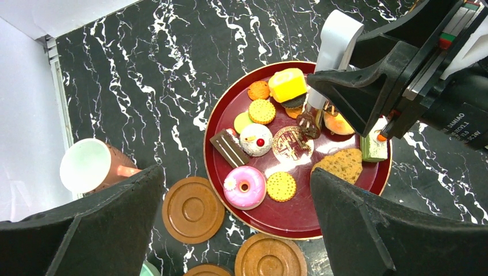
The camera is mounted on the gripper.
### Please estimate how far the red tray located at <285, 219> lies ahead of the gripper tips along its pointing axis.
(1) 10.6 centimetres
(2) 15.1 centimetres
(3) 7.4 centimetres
(3)

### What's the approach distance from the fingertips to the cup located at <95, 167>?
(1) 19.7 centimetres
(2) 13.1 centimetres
(2)

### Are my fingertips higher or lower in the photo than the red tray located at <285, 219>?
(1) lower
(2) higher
(2)

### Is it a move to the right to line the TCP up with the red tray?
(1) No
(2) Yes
(2)

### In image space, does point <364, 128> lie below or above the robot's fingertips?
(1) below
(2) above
(2)

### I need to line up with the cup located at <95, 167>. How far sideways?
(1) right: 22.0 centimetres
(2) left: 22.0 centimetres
(2)

